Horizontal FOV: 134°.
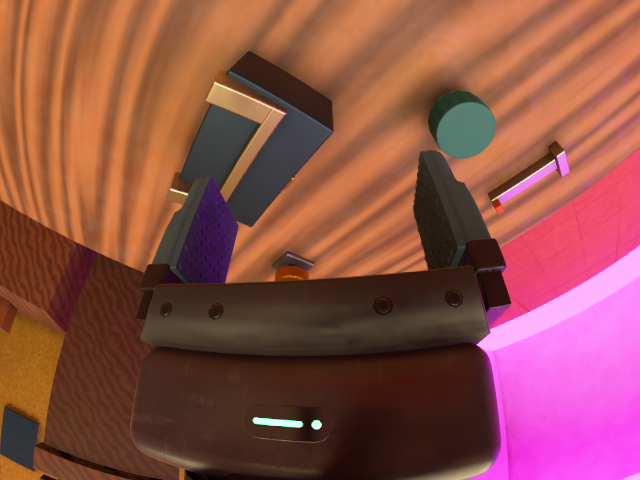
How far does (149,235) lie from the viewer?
1.281 ft

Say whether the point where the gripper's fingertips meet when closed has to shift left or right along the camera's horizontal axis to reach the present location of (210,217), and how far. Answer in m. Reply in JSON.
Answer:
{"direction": "left", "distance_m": 0.048}

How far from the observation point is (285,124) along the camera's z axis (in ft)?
0.62

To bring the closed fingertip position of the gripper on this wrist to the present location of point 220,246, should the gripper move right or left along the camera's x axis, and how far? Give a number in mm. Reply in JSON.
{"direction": "left", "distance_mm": 46}

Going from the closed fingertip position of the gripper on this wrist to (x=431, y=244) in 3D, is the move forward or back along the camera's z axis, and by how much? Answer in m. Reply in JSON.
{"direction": "back", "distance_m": 0.023}

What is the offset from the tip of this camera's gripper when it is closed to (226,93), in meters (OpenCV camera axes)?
(-0.059, -0.072, 0.024)

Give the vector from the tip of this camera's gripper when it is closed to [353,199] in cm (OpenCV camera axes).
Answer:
(4.2, -2.6, 20.0)

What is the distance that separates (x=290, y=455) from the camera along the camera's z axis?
0.04 m

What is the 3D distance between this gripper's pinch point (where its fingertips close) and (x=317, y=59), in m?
0.15

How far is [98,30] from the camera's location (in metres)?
0.14

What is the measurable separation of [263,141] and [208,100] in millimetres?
53

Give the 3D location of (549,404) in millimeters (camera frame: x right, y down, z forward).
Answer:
(3959, 2838, 2917)

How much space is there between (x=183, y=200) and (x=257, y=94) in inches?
4.87

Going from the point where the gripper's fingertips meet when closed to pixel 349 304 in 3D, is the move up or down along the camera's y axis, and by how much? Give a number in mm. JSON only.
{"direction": "down", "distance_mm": 39}

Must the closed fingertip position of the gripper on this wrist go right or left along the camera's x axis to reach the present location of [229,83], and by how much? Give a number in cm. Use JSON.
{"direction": "left", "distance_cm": 5.8}

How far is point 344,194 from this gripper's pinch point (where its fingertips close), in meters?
0.20

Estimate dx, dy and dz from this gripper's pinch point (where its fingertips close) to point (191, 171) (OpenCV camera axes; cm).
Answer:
(-11.3, -3.8, 9.1)

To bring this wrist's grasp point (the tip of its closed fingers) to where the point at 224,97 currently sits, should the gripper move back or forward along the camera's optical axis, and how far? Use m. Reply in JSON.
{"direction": "forward", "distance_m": 0.026}

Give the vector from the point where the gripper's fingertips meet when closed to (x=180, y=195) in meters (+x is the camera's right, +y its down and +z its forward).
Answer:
(-0.125, -0.017, 0.095)
